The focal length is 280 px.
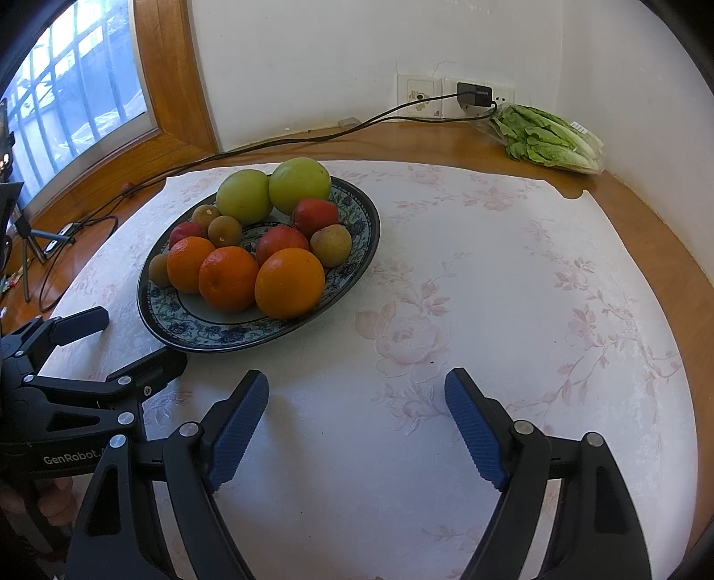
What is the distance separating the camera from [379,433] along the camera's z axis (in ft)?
0.356

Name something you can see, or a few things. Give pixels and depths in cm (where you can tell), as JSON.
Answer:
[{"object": "blue-patterned plate", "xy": [201, 329], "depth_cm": 13.8}, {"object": "black cable", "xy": [285, 142]}, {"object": "small tripod", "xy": [26, 241]}]

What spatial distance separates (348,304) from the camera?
0.154 metres

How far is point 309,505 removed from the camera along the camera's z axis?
0.089m

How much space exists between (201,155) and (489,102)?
20.31 inches

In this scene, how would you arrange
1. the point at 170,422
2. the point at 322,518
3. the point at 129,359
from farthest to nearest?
the point at 129,359 > the point at 170,422 > the point at 322,518

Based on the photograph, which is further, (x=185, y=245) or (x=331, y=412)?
(x=185, y=245)

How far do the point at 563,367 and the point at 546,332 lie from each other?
2.4 cm

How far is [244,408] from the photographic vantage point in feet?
0.283

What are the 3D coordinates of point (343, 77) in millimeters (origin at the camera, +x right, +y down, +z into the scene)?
(-26, -381, 353)

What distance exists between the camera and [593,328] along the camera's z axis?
0.412ft

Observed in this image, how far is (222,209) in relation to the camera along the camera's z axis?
6.84 inches

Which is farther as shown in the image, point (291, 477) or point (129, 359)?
point (129, 359)

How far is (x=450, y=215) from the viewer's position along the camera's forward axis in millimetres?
205

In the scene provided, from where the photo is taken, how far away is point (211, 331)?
0.451 ft

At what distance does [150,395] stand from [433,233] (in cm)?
20.2

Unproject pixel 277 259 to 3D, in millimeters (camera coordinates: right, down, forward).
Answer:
(-37, -19, 121)

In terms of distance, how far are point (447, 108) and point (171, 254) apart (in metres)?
0.521
